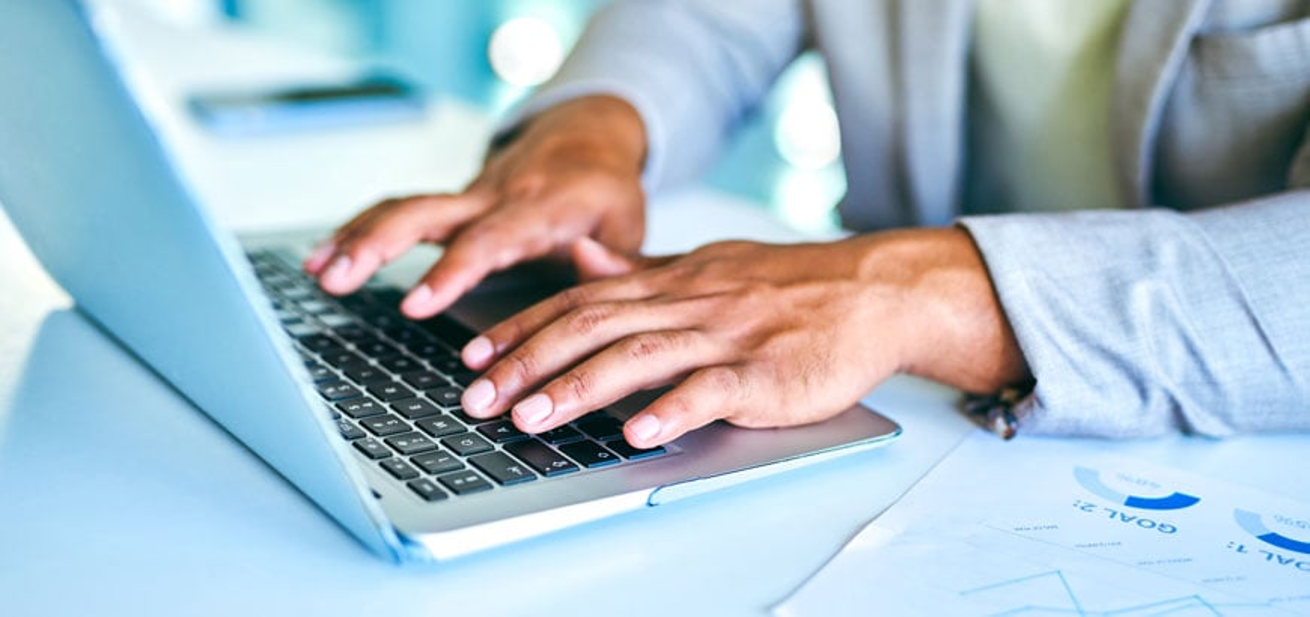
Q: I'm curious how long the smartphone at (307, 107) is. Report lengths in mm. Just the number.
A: 156
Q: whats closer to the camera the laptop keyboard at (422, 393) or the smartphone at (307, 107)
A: laptop keyboard
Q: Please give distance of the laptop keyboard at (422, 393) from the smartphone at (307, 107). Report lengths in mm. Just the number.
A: 574
